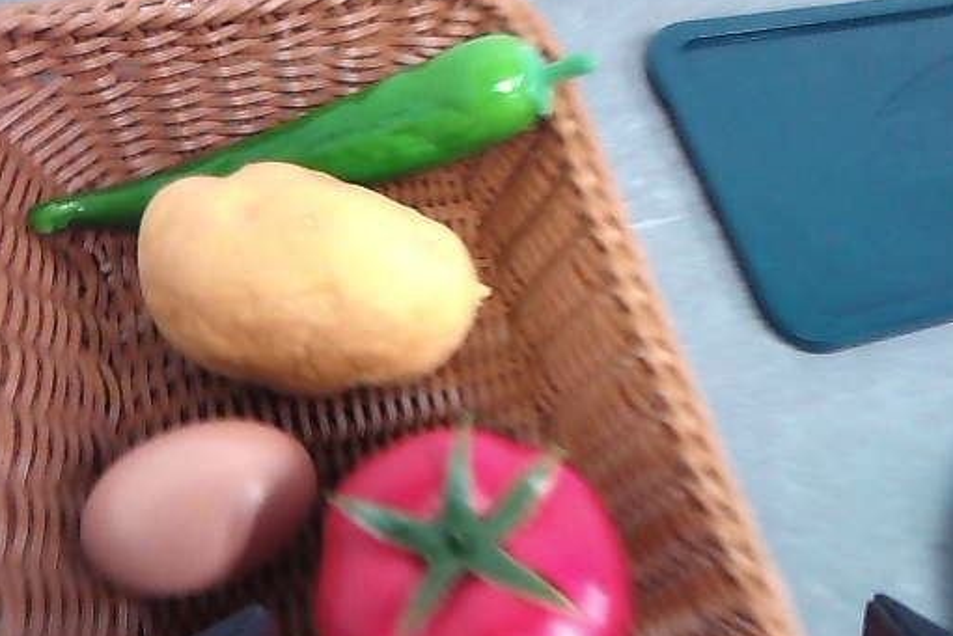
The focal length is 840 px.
Centring the brown egg horizontally in the frame: does it need to travel right or left?
right
Could you check if the tomato near (474, 584) is to the left or right of the yellow-orange fruit near (301, 276) in this image?
right
camera frame: the location of the green pepper near (336, 138) relative to the tomato near (474, 584), as left/right, up/down, forward/back distances? Use inches.
left 2.2in, up 5.1in, forward 3.3in
Can you tell me whether the gripper should move up or down in the image to get closer to the yellow-orange fruit near (301, 276)?
up
